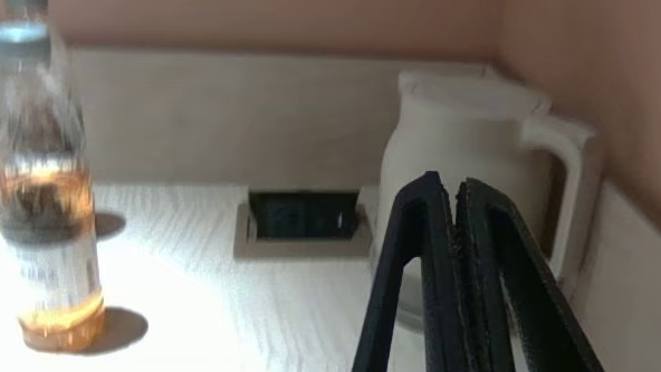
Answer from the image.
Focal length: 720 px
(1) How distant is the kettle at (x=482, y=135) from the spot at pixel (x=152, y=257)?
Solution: 0.34m.
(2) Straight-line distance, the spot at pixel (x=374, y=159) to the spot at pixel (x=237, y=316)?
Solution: 0.30m.
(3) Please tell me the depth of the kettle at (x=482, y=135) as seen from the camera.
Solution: 0.52m.
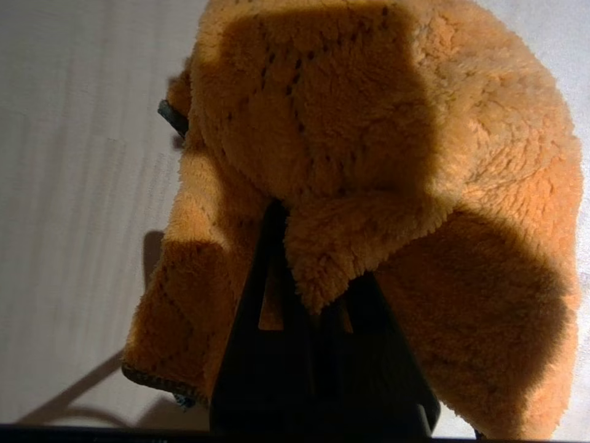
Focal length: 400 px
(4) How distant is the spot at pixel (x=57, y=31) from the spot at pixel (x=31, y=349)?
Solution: 0.13m.
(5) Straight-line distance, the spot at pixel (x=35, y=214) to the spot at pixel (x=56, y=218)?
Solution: 0.01m.
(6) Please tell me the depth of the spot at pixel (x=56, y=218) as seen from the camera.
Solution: 0.15m.
